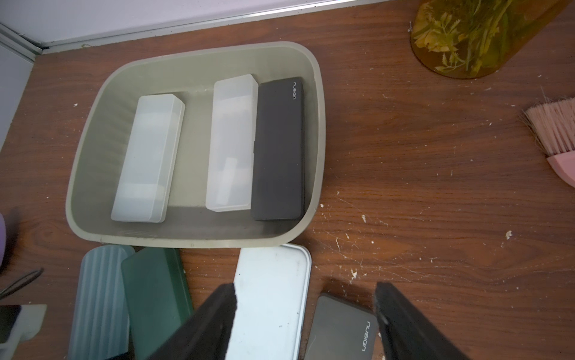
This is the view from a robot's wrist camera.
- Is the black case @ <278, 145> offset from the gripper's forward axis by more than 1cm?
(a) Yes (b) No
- (a) Yes
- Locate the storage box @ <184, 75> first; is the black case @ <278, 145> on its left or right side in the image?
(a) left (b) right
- (b) right
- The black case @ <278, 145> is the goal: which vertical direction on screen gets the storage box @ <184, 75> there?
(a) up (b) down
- (b) down
